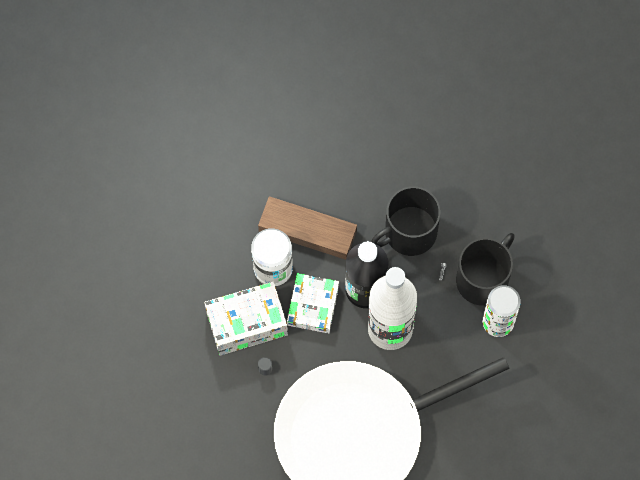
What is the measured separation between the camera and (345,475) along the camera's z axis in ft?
11.52

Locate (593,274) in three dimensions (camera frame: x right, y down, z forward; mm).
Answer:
(463, 58, 3619)

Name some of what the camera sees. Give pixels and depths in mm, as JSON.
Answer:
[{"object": "can", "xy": [272, 256], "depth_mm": 3504}]

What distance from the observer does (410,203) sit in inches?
143.14

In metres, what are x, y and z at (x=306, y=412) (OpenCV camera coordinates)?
(-0.022, 0.286, 3.545)

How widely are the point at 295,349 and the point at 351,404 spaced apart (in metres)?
0.13

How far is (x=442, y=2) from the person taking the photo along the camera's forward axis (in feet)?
12.38

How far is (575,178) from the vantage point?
12.048 feet

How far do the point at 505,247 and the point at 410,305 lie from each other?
230 mm

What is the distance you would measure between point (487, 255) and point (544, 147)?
0.23 m

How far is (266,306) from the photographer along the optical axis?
3.54 m

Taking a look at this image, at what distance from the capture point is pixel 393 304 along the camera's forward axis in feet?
11.07

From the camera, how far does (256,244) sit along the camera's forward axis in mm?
3511

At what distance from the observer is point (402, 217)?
11.969ft

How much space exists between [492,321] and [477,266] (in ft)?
0.47
